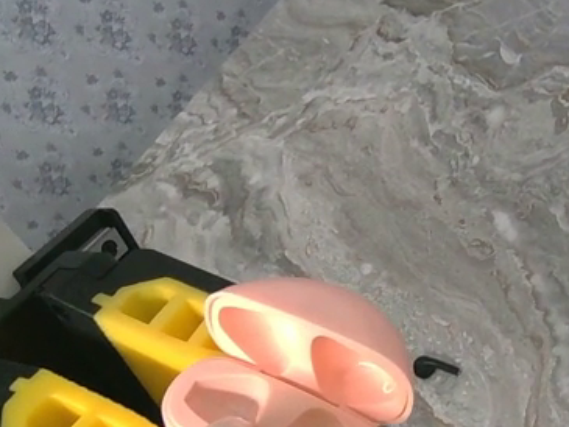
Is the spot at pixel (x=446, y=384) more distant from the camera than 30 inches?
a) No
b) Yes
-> a
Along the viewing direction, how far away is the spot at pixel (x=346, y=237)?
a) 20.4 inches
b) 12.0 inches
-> a
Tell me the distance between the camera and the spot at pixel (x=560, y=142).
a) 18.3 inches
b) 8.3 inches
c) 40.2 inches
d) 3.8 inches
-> a
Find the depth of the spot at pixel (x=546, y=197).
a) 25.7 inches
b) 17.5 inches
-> b
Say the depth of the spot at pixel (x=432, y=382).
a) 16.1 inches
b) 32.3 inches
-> a
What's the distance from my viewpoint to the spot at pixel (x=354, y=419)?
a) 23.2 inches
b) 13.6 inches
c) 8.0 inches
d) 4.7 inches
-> d
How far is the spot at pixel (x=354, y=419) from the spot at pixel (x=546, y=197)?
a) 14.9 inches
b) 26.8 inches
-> a
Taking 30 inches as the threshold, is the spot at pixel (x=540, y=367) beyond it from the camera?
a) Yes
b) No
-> b
